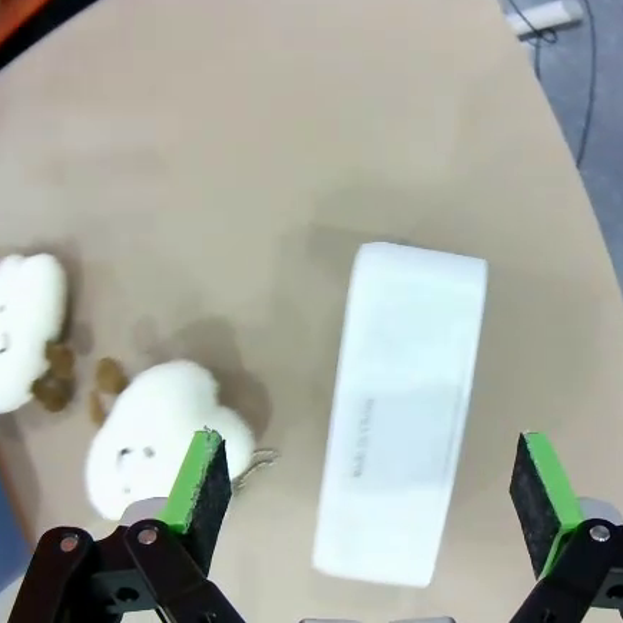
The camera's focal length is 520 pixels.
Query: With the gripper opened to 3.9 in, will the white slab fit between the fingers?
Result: yes
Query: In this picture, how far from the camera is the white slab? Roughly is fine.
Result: The white slab sits about 7 in away.
